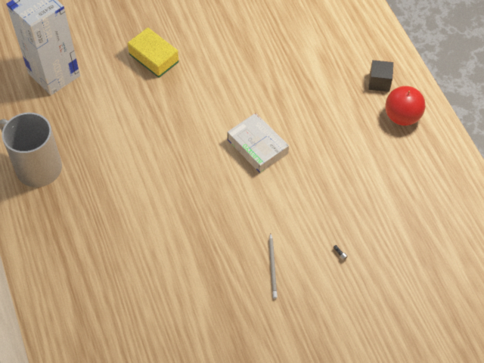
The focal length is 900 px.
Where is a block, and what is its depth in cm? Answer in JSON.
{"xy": [380, 76], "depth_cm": 169.4}
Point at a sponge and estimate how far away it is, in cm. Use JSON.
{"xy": [153, 52], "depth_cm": 172.5}
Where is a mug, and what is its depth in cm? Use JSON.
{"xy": [29, 138], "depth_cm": 161.4}
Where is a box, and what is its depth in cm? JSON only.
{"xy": [258, 142], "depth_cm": 162.9}
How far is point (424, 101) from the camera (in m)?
1.651
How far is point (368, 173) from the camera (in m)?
1.628
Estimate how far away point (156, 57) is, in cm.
171.9
